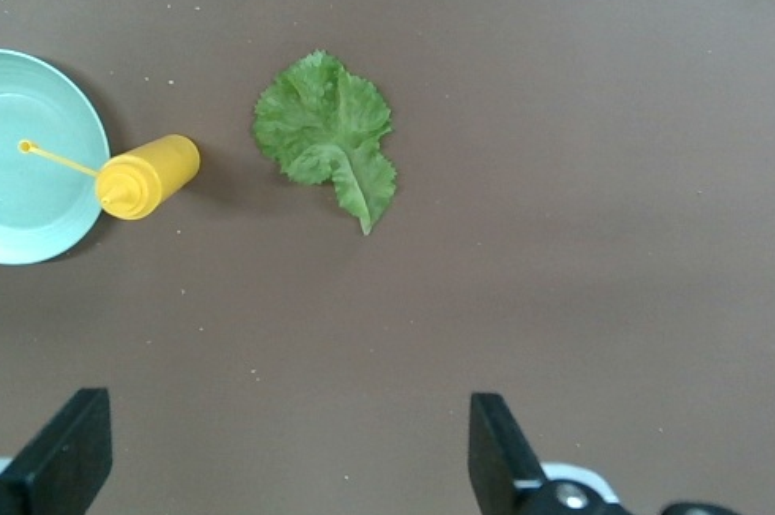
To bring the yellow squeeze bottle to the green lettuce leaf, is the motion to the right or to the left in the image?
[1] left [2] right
[2]
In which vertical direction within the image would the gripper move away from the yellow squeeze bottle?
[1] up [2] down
[2]
